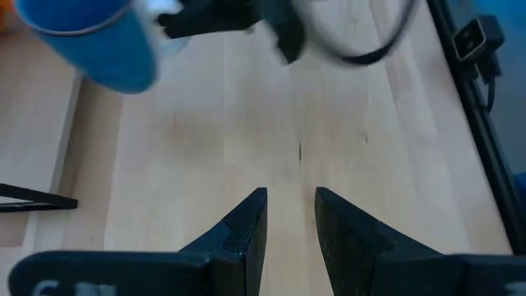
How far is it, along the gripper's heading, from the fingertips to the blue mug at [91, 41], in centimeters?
About 11.0 cm
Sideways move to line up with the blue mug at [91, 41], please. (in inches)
Left by 5.4 in
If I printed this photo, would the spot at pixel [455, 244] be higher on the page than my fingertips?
No
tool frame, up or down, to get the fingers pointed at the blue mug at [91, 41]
Up
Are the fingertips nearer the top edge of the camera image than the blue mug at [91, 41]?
No
